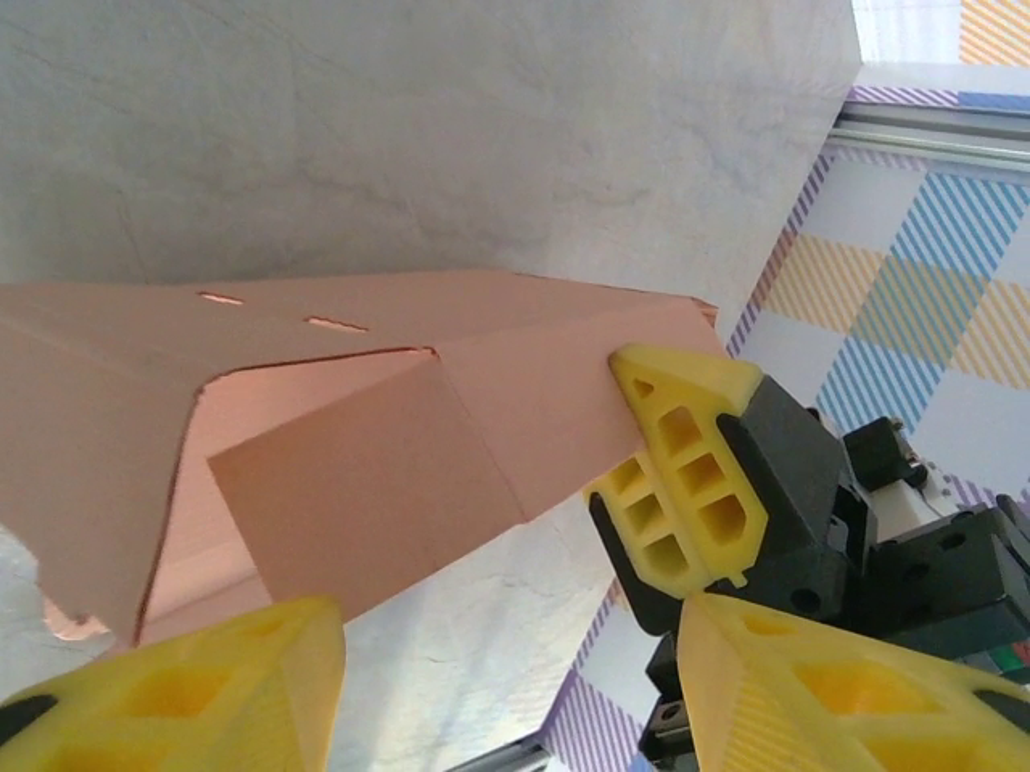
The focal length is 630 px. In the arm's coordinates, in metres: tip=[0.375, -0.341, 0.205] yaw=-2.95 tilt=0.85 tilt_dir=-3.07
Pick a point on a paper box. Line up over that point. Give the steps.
Paper box: pixel (456, 427)
Where the gripper would land: (374, 527)
Gap right in the picture ≈ 0.024 m
Gap up in the picture ≈ 0.008 m
Picture right, in the arm's axes = (cos(yaw), sin(yaw)) = (cos(-2.95), sin(-2.95)) = (-0.982, -0.190)
Picture up, in the arm's axes = (-sin(yaw), cos(yaw)) = (0.190, -0.982)
Move = gap right × picture right + gap up × picture up = 0.024 × (-0.982, -0.190) + 0.008 × (0.190, -0.982) = (-0.022, -0.012) m
Goal = tip + move = (0.375, -0.341) + (-0.022, -0.012) = (0.353, -0.353) m
Distance to move = √((-0.022)² + (-0.012)²) = 0.025 m
Lined up before the move (within 0.02 m)? 0.025 ≥ 0.02, so no
